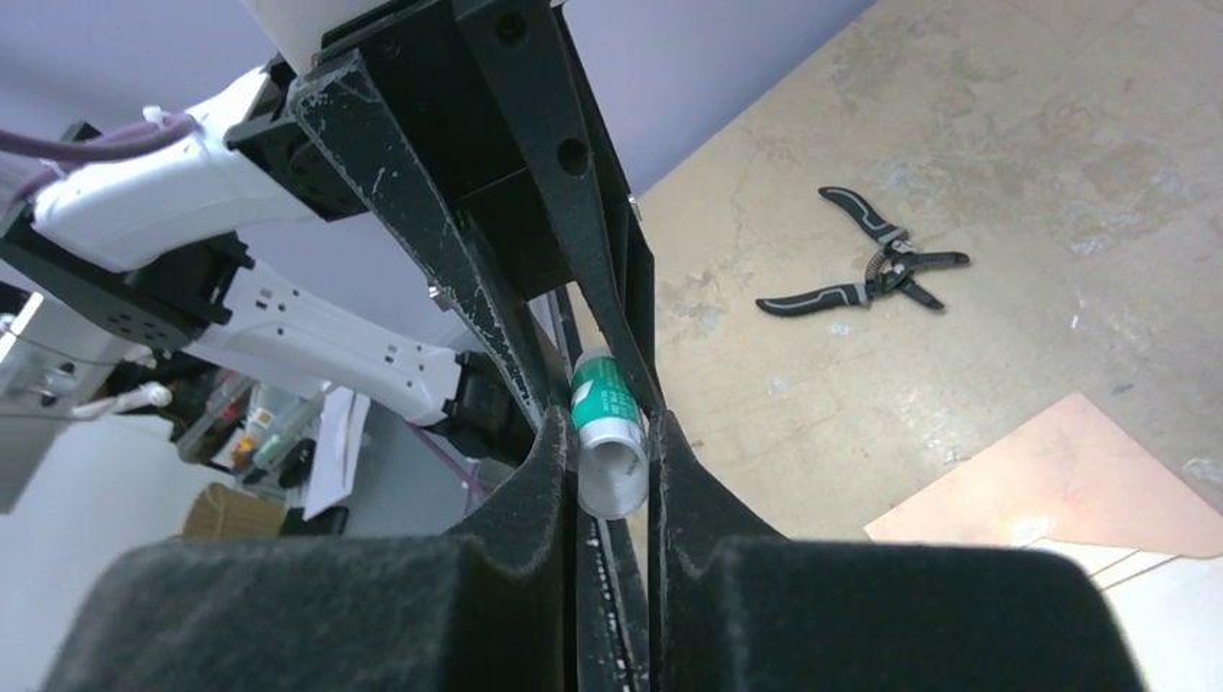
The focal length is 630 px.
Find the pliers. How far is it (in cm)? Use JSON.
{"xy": [897, 260], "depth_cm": 50.2}
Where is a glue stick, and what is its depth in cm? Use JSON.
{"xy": [613, 464], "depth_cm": 12.4}
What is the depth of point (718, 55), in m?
0.70
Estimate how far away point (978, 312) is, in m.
0.45
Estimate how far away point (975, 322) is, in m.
0.45
